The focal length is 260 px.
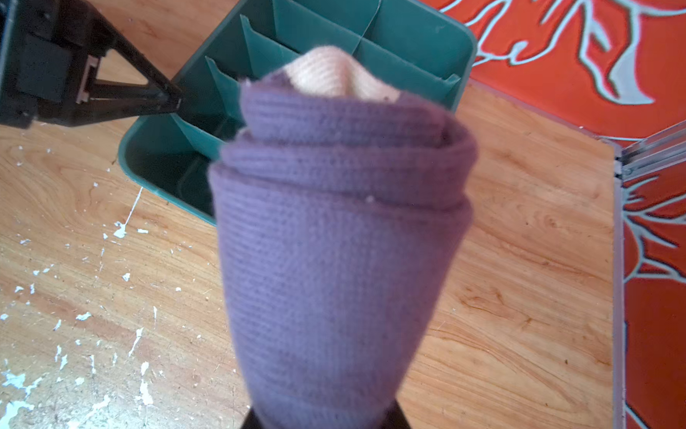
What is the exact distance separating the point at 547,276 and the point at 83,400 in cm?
48.5

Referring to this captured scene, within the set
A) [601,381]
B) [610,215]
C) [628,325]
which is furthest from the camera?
[610,215]

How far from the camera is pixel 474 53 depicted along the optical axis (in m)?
0.285

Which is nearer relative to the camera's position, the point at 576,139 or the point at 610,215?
the point at 610,215

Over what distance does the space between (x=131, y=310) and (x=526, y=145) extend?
20.04 inches

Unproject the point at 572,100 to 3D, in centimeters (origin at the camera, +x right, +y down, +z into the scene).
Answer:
(33.1, -15.5, 39.7)

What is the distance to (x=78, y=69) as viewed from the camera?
0.445 ft

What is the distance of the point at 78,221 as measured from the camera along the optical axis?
0.241 m

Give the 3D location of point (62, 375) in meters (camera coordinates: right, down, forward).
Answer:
(-0.243, 0.131, 0.207)

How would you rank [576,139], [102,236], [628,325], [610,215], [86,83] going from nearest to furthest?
[86,83], [102,236], [628,325], [610,215], [576,139]

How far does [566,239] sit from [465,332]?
182 millimetres

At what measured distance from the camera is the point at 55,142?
25.7 centimetres

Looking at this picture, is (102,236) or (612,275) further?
(612,275)

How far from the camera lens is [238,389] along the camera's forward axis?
23.1 cm

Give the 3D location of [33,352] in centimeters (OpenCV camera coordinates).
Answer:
(-27.1, 11.3, 20.7)

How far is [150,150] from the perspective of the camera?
0.224 meters

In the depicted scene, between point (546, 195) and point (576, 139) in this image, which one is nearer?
point (546, 195)

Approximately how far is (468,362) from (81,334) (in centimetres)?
37.3

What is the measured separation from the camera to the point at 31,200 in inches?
9.34

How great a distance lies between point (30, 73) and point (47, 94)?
11 mm

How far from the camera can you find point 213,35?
23.9 cm

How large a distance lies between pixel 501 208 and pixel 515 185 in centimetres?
4.0

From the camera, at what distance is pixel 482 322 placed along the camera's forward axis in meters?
0.294
